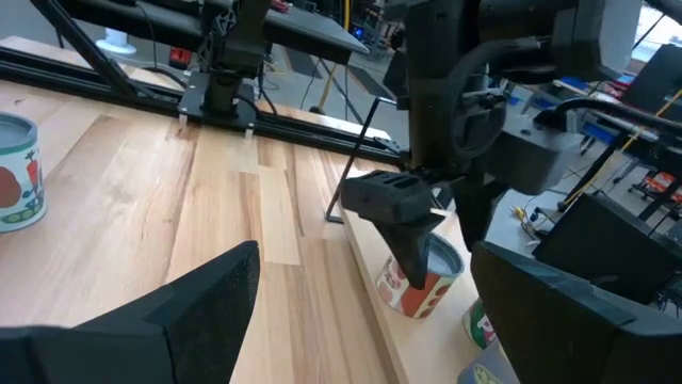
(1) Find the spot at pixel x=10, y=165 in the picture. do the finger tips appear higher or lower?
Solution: lower
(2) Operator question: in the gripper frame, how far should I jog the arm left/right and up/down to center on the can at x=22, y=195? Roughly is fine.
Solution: left by 0.29 m, down by 0.05 m
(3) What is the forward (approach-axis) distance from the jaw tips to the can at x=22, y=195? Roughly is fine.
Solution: 0.19 m
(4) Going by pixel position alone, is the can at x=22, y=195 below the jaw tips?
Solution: no
